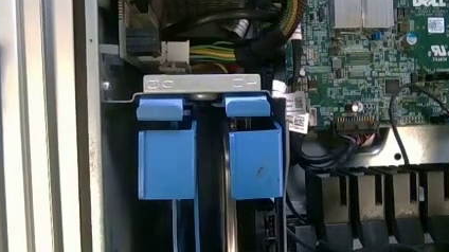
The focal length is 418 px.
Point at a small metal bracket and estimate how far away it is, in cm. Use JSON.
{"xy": [202, 84], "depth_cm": 15.6}
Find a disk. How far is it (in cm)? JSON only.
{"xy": [257, 157], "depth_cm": 15.9}
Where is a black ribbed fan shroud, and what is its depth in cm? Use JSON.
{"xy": [393, 200], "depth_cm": 22.9}
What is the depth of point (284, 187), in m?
0.161
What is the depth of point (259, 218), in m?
0.164
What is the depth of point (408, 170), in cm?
23.9
